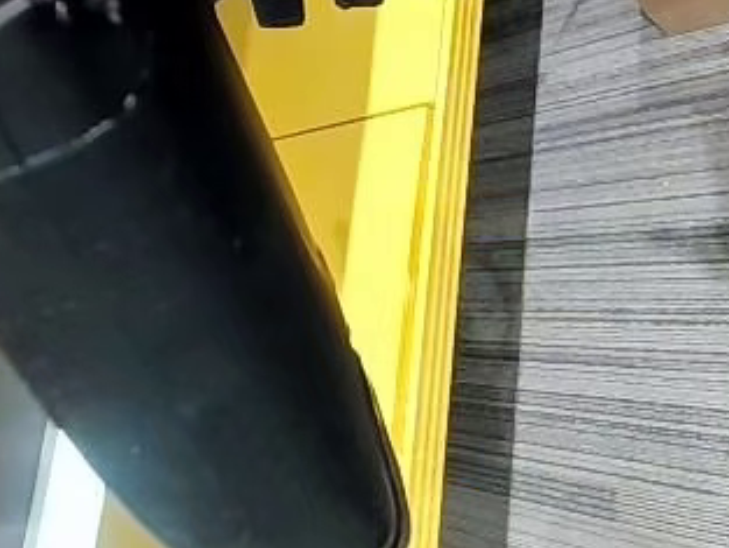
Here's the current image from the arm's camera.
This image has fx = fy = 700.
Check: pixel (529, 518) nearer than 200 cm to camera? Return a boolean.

True

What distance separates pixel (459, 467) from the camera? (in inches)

30.3

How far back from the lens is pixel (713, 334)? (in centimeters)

63.5

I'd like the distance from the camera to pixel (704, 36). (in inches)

26.6

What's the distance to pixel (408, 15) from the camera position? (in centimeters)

67.0

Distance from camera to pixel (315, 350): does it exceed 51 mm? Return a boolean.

True

